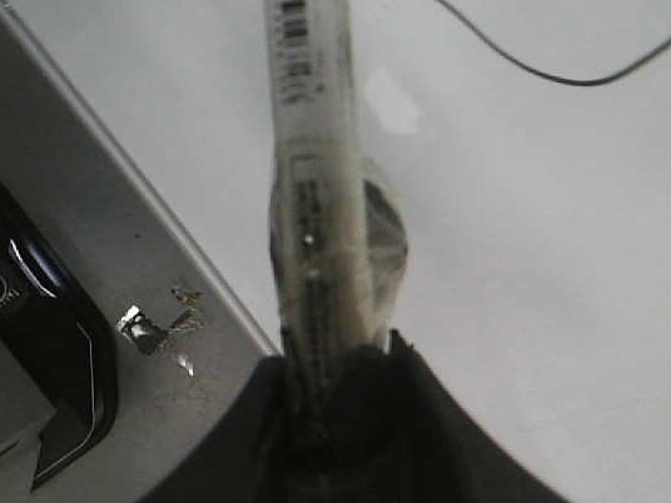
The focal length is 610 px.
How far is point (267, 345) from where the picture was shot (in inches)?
16.37

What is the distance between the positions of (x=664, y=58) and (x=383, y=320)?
0.152 metres

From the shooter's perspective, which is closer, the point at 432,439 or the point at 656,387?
the point at 432,439

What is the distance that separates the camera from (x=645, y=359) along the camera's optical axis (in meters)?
0.254

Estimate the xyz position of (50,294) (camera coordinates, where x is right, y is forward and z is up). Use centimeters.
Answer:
(-42.8, 93.3, -6.5)

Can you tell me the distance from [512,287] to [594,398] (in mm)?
62

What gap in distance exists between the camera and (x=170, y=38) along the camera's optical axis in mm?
315

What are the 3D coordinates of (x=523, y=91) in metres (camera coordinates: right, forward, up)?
(0.069, 0.227, 0.059)

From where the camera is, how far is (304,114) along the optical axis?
9.2 cm

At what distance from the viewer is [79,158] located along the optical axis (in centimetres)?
101.8

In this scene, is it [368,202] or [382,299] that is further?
[368,202]

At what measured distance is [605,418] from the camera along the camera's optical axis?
0.913ft

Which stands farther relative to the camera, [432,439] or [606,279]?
[606,279]

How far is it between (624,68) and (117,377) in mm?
986

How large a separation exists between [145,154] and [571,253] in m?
0.259

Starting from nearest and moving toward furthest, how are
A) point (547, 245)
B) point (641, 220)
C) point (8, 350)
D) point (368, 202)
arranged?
point (368, 202) → point (641, 220) → point (547, 245) → point (8, 350)

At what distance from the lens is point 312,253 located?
0.307 feet

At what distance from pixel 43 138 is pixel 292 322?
104.1cm

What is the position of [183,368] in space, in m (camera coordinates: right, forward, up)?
(-0.262, 1.068, -0.201)

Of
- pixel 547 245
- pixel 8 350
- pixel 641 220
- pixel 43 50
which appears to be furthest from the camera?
pixel 8 350

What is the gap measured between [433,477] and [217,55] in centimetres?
26.6

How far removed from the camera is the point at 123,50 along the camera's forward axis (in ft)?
1.122

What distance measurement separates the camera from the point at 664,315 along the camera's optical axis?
0.241 meters
